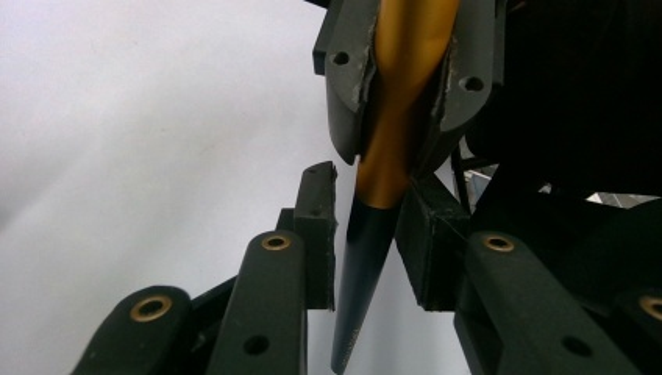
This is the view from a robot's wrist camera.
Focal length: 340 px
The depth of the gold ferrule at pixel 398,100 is 8.7 cm.
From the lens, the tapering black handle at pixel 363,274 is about 11.9 cm away.
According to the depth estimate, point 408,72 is 8.2 cm from the camera.
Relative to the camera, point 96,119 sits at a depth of 22.9 cm.
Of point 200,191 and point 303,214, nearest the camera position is point 303,214.
